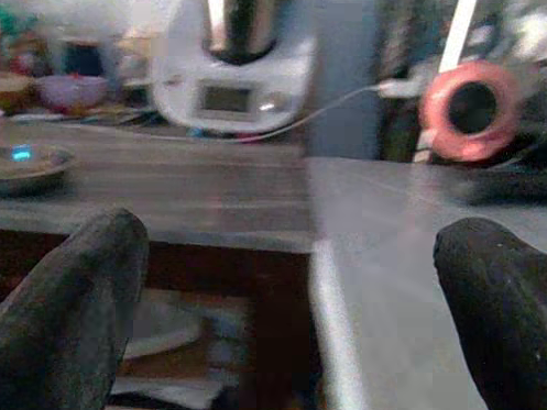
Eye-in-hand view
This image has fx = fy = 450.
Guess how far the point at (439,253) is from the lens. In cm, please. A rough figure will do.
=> 10 cm.
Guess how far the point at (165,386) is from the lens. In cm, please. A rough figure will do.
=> 81 cm.
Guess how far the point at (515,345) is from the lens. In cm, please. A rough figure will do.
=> 7 cm.
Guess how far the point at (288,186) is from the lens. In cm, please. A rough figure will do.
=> 57 cm.
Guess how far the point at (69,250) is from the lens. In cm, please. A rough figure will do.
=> 7 cm.
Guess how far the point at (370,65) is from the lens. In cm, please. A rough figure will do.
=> 98 cm.
